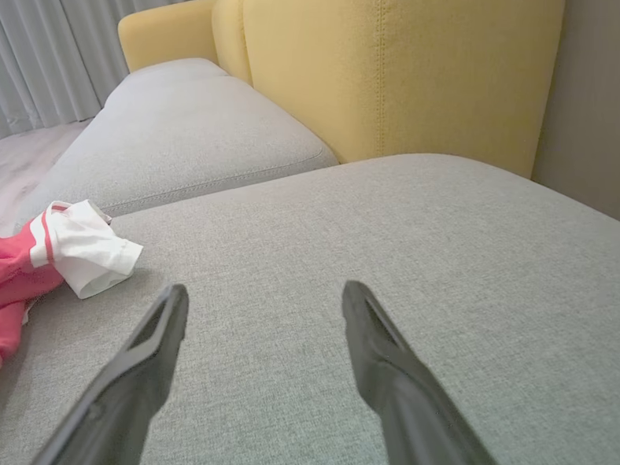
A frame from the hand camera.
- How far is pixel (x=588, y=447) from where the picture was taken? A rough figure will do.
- About 17 cm.
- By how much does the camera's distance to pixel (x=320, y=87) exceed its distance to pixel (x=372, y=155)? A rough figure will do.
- That's about 11 cm.
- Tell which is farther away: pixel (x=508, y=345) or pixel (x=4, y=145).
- It would be pixel (x=4, y=145).
